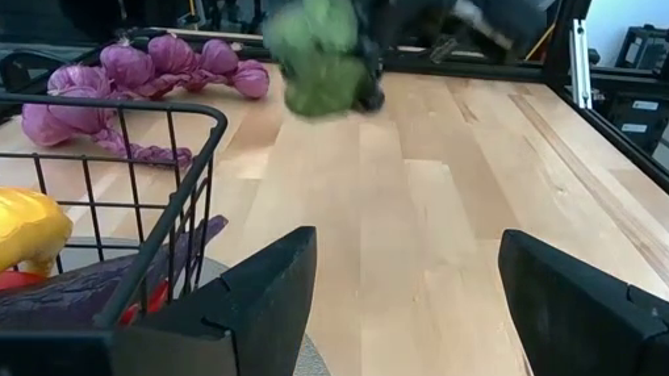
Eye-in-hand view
* **the spot at (208, 321) depth:** 6.3 cm
* **nearer the camera, the spot at (304, 179) or the spot at (389, 346):** the spot at (389, 346)
* **viewer distance to the spot at (121, 157):** 44.0 cm
* **the spot at (433, 87) range from camera:** 66.7 cm
* **the spot at (412, 103) distance from viewpoint:** 60.5 cm
* **camera-to-spot at (207, 51) distance:** 59.8 cm
* **line length the spot at (208, 321) to the spot at (207, 51):** 59.5 cm
